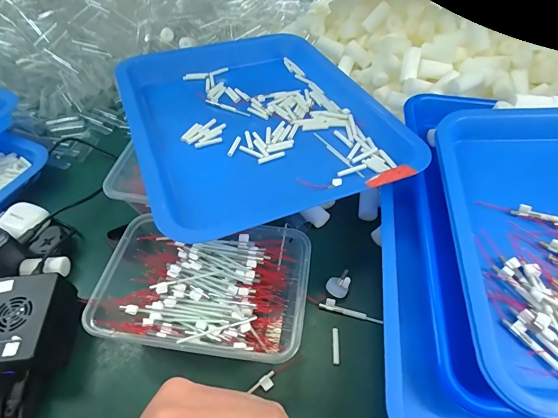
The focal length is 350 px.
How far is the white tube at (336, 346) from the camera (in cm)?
31.4
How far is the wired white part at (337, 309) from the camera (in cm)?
33.4
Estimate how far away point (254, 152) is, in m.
0.40
